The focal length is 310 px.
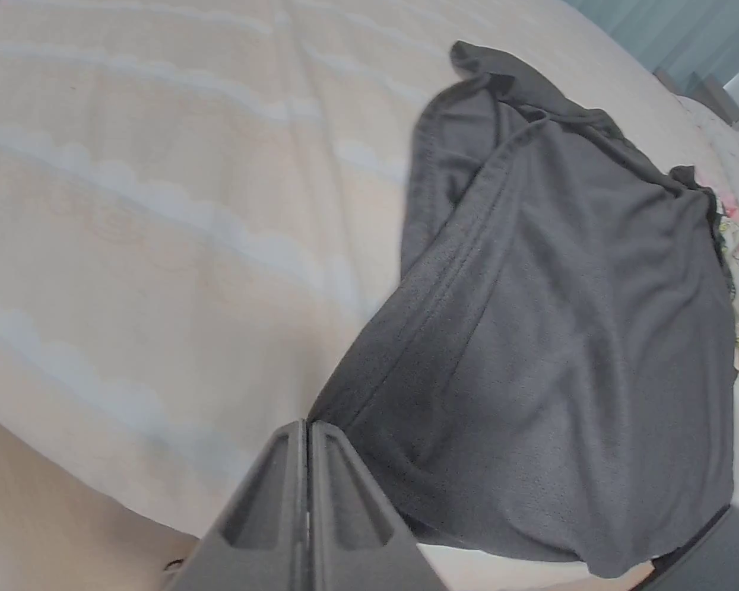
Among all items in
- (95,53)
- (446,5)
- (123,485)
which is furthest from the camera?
(446,5)

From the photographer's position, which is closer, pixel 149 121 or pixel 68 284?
pixel 68 284

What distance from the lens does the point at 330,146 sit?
0.459ft

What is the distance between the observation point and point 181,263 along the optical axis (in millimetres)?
100

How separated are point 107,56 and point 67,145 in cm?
8.0

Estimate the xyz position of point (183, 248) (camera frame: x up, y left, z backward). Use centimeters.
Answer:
(1.7, 7.0, -10.1)

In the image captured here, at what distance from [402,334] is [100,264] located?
12.0 cm

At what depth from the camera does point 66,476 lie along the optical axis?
75 mm

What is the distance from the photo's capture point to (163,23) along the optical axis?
0.132 m

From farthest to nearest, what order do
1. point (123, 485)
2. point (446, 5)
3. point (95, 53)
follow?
point (446, 5) > point (95, 53) > point (123, 485)

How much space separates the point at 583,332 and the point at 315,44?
0.779ft

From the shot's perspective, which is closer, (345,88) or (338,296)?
(338,296)

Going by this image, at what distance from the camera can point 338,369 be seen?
10.9 cm

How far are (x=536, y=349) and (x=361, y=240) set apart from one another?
0.099 meters

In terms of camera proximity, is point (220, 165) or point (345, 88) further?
point (345, 88)

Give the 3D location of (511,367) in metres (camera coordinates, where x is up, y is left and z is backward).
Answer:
(-0.033, -0.065, -0.138)

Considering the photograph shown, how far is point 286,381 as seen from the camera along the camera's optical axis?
0.339 feet

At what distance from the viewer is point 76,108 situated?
96mm

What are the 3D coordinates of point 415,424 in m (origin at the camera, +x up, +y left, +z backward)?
(-0.051, -0.019, -0.120)

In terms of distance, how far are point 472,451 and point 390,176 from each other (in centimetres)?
13.3

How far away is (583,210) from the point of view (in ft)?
0.567

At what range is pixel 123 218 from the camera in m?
0.095

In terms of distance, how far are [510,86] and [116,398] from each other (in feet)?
0.962
